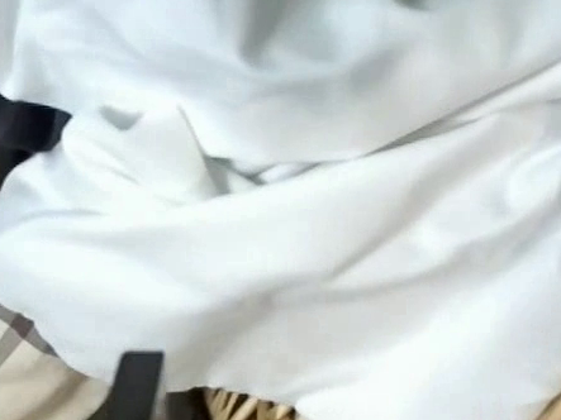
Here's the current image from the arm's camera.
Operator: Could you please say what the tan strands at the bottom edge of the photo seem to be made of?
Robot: They seem to be made of wicker or a similar woven plant material.
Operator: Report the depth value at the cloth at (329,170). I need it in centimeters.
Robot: 28.4 cm
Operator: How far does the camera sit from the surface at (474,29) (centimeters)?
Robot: 25.6 cm
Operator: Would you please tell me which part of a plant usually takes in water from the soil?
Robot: The roots usually take in water from the soil.
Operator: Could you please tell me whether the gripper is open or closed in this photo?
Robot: It's hard to be sure, as only dark parts that may be its fingers show at the left and bottom edges.
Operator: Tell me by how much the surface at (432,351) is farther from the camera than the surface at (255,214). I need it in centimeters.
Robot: 4.7 cm
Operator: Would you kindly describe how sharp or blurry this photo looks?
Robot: The photo looks soft and somewhat blurry, with little fine detail.
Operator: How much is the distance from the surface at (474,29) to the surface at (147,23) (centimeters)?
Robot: 8.9 cm
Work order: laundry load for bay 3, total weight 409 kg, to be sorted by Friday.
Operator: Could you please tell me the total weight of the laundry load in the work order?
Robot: 409 kg
